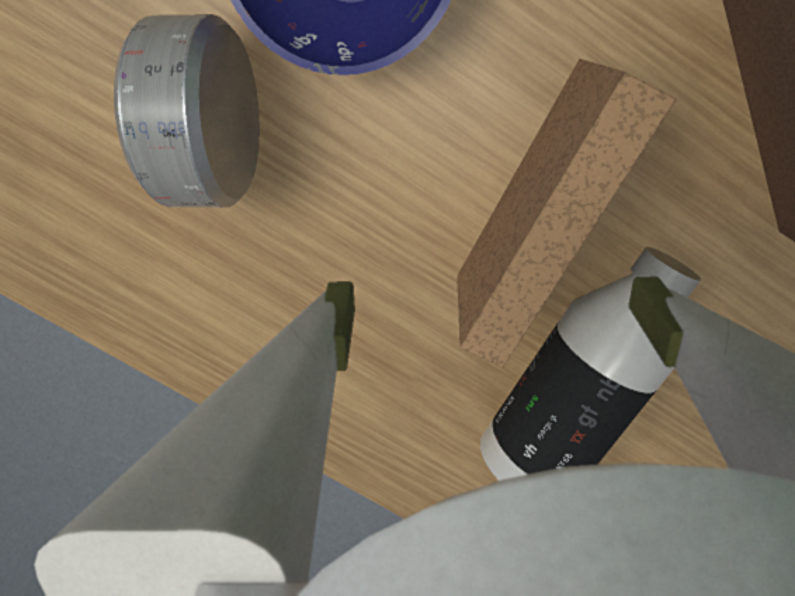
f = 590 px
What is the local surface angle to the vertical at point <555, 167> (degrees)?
0 deg.

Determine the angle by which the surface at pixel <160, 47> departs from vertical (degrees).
44 deg.

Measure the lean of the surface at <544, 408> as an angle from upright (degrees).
44 deg.

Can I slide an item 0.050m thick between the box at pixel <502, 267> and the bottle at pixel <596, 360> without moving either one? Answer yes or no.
No.

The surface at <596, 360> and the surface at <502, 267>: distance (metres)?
0.077m.

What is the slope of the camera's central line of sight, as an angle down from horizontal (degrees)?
64 deg.

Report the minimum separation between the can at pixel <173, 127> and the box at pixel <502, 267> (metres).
0.120m.

